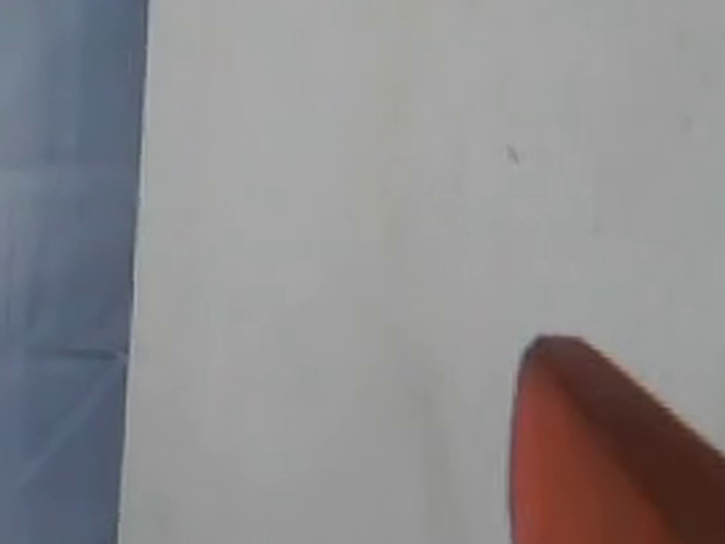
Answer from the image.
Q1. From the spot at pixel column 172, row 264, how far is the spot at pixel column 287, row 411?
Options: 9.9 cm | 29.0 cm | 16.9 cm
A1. 9.9 cm

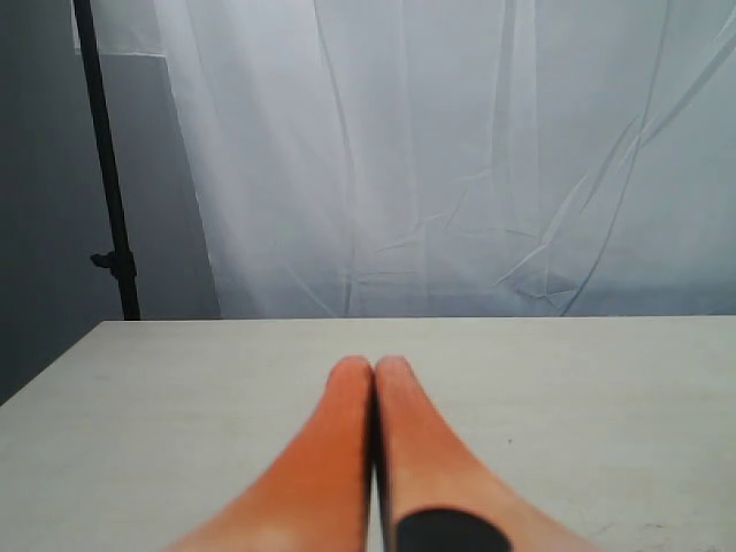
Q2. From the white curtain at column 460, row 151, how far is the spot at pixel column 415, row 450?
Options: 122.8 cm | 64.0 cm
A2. 64.0 cm

